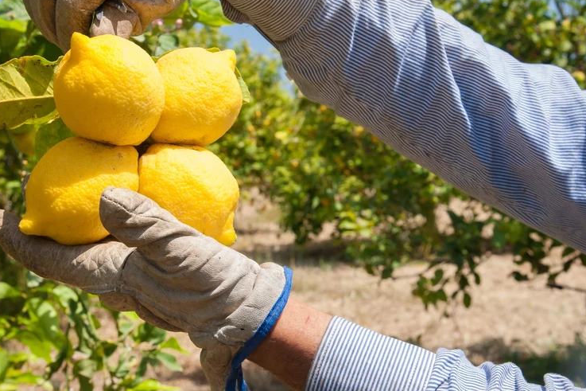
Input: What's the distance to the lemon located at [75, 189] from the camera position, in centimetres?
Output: 56.8 centimetres
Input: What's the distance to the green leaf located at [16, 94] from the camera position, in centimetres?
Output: 61.2 centimetres
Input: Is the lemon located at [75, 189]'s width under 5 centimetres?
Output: no
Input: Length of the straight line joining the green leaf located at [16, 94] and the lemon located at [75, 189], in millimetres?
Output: 98 millimetres
